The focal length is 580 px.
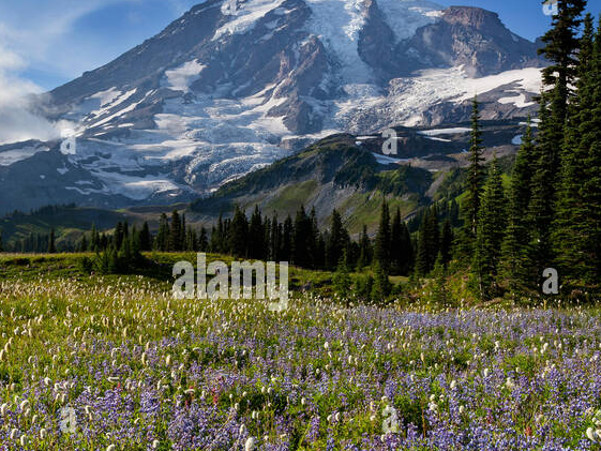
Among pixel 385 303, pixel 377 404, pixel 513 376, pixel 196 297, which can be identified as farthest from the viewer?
pixel 385 303

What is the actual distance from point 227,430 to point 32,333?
7383 millimetres

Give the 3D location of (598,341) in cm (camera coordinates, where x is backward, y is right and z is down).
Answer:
(-1238, 595, 245)

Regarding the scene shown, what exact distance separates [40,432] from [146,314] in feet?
31.2

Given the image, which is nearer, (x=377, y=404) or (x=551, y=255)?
(x=377, y=404)

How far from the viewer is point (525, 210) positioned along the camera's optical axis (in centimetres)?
4286

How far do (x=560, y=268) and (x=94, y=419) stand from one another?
3702cm

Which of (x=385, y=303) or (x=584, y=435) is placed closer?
(x=584, y=435)

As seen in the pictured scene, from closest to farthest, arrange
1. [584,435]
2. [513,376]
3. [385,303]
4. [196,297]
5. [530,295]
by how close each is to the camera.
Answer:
[584,435] → [513,376] → [196,297] → [385,303] → [530,295]

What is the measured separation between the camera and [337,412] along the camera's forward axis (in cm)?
679

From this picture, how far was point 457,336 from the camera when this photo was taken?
1305cm

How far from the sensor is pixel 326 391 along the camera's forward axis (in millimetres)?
7919

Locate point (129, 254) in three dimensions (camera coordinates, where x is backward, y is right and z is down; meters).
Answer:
(-46.59, -14.13, 2.47)

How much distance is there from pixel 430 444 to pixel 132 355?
18.6 feet

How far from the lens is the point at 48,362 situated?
28.2 feet

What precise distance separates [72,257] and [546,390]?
5213 cm

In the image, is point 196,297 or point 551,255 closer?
point 196,297

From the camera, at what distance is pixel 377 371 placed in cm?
950

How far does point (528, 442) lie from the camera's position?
5.90 metres

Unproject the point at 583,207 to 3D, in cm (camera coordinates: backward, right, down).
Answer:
(-3590, 1570, -62)

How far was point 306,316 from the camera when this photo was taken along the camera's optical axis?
15.6m

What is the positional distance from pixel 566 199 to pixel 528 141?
1228 cm

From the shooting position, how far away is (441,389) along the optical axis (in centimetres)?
813
